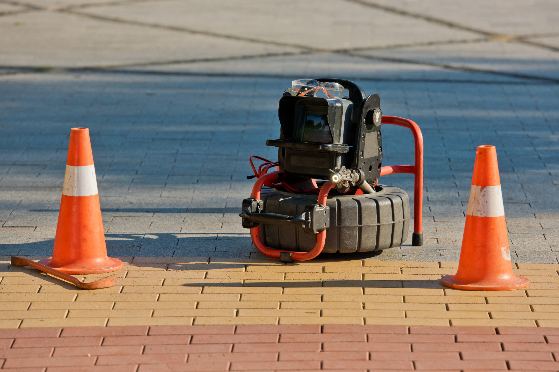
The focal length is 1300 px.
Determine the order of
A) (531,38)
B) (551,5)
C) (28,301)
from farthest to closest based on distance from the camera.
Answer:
(551,5)
(531,38)
(28,301)

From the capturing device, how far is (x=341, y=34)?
27.9 meters

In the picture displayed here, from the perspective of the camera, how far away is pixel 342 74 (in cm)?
2177

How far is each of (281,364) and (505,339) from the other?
1.20 meters

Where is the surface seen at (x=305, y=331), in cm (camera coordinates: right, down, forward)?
(13, 76, 677)

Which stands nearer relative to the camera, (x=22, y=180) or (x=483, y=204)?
(x=483, y=204)

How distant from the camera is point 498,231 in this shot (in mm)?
7793

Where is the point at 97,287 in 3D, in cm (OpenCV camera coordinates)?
(-110, 61, 783)

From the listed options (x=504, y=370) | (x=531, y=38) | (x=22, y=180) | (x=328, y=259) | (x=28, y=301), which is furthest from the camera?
(x=531, y=38)

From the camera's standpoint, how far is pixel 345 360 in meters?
6.18

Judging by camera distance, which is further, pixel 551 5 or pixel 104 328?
pixel 551 5

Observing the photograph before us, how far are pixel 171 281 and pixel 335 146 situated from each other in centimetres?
135

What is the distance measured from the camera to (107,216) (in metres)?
10.7

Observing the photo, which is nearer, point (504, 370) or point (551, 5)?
point (504, 370)

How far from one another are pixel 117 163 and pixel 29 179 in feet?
4.47

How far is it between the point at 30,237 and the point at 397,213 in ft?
9.24

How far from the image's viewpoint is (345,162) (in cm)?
864

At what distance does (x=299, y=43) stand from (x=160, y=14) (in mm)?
5579

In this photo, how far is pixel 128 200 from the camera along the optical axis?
37.9 ft

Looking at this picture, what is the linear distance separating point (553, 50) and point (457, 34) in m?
3.12

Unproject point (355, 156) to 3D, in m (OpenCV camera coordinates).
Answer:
(0.49, -0.19, 8.51)

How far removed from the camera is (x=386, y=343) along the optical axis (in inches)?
256

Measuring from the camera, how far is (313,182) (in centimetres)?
952
